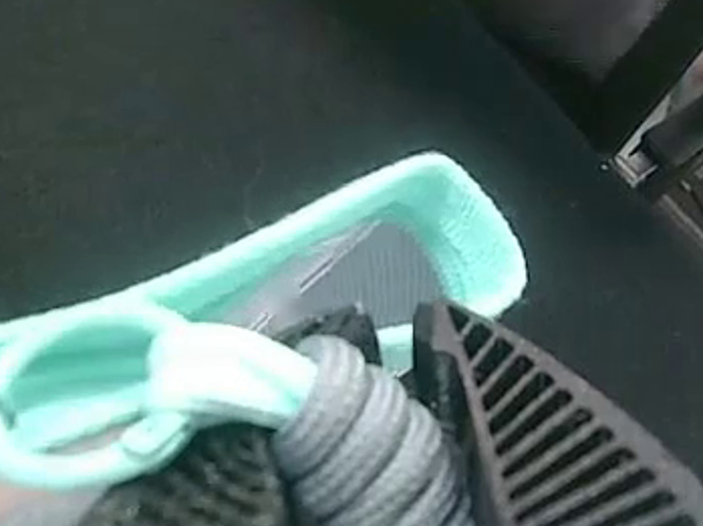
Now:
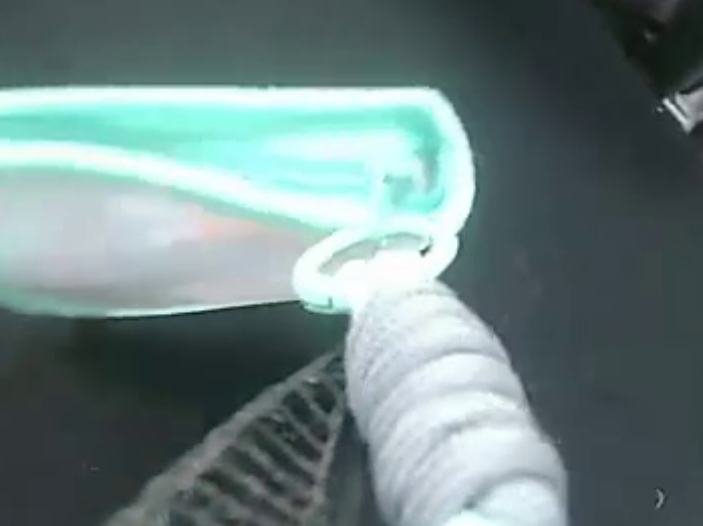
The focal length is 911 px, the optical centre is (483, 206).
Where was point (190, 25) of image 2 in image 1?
[53, 103]
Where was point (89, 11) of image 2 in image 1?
out of view
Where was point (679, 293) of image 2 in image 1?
[641, 371]
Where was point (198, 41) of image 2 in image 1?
[64, 121]
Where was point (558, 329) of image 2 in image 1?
hidden
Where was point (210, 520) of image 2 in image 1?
on the gripper
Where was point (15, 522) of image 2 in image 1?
out of view
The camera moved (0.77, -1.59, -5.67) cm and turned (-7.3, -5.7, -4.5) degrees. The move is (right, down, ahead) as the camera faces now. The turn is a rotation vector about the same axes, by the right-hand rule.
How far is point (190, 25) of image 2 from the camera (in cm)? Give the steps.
In image 1: (53, 103)
Lens distortion: small
With the camera's turn undone = (53, 103) rotated by (7.3, 5.7, 4.5) degrees = (164, -40)
Shift in y = -40 − 25 = -65 px
Pixels from centre = -40 − 206 = -246 px
Depth = (focal length × move down − pixels from centre × move ahead) / shift = (911 × (-1.59) − (-246) × (-5.67)) / (-65) = (-1448.49 − 1394.82) / (-65) = -2843.31 / (-65) = 43.7 cm
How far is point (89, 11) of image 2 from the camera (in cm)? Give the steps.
In image 1: out of view, so can't triangulate
Depth ≈ 41.7 cm
